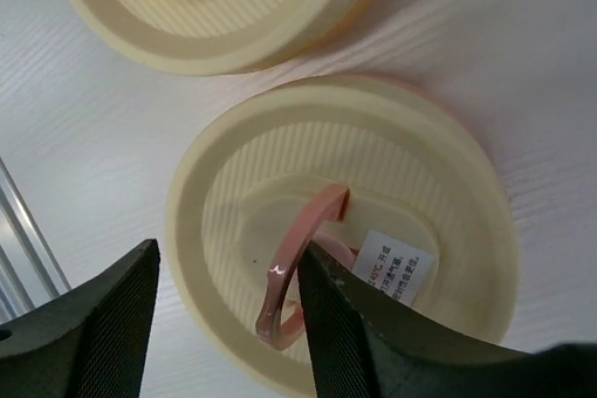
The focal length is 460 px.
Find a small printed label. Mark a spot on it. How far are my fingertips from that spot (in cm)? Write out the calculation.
Where the fingertips would meet: at (227, 249), depth ≈ 14.9 cm
Small printed label: at (391, 265), depth ≈ 13.9 cm
Forward = object depth - fingertip depth = 13.9 - 14.9 = -1.0 cm
Right of the fingertips ≈ 5.0 cm
Down from the fingertips ≈ 0.4 cm
Distance = sqrt(forward^2 + right^2 + down^2) = sqrt((-1.0)^2 + 5.0^2 + 0.4^2) = 5.1 cm
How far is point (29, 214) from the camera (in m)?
0.295
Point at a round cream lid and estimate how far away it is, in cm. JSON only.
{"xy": [427, 191], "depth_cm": 13.3}
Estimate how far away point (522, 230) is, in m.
0.178
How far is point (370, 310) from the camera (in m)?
0.090
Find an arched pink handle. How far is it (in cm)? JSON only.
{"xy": [328, 205], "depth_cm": 13.4}
